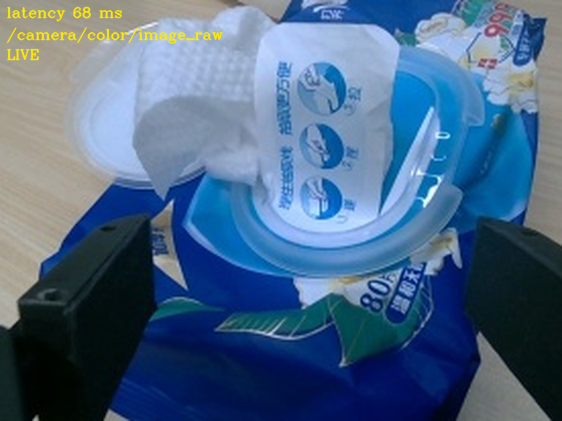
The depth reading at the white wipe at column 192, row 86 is 12.4 centimeters.
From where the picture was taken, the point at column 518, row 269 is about 8.0 centimeters away.
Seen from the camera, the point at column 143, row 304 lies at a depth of 9.9 centimeters.
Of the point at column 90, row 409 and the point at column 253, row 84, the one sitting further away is the point at column 253, row 84.
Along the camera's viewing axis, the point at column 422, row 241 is 12.7 centimeters out.
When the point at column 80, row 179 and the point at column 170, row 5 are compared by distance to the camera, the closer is the point at column 80, row 179.
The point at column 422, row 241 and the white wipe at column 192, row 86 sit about 7.8 centimeters from each other.
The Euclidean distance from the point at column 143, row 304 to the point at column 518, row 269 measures 7.6 centimeters.
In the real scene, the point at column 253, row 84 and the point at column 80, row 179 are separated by 12.2 centimeters, point to point.
